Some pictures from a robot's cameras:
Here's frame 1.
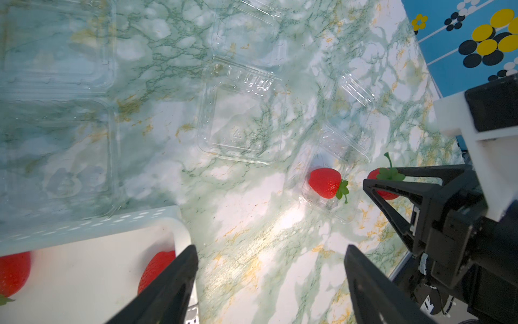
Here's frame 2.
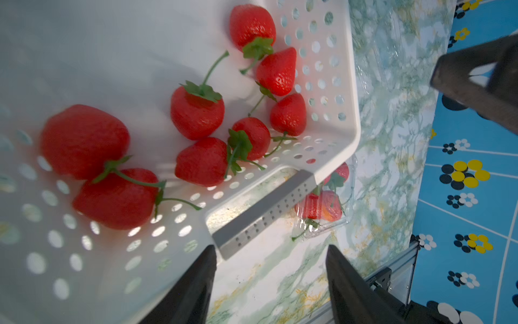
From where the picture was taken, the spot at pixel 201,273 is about 7.7 centimetres away.
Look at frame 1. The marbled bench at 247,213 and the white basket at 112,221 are 14.2 centimetres apart.
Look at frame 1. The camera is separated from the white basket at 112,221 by 18.6 centimetres.
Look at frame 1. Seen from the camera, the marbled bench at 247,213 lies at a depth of 23.7 centimetres.
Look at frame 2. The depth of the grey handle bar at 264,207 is 12.2 centimetres.
